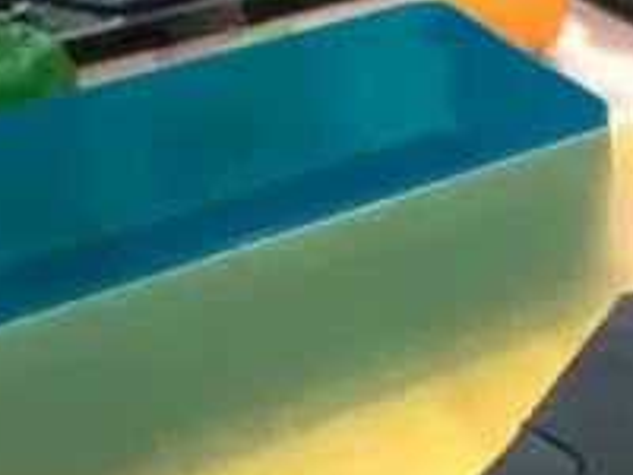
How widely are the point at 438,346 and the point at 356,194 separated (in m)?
0.127

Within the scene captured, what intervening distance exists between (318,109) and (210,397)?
0.208 meters

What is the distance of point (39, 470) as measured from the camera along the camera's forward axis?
343 mm

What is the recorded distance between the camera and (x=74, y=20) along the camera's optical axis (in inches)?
30.31

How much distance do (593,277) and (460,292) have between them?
5.1 centimetres

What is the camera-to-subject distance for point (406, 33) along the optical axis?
1.686 feet

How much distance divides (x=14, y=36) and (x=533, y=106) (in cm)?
28.7

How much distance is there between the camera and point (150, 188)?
0.513 m

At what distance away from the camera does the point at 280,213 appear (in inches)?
18.52

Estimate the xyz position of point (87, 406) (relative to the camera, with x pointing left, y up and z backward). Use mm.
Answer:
(67, -51, -341)

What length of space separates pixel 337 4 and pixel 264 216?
0.403 meters

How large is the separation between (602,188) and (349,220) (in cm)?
9.5

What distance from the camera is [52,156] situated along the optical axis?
0.498m

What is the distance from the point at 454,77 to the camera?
0.495 metres

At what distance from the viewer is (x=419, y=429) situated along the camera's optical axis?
1.073 feet

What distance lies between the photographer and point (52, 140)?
49.5 centimetres

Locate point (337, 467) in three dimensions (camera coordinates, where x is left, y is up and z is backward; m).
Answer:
(-0.008, -0.069, -0.322)

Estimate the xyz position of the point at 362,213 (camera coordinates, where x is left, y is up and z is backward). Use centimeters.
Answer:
(-1.6, 0.8, -34.2)
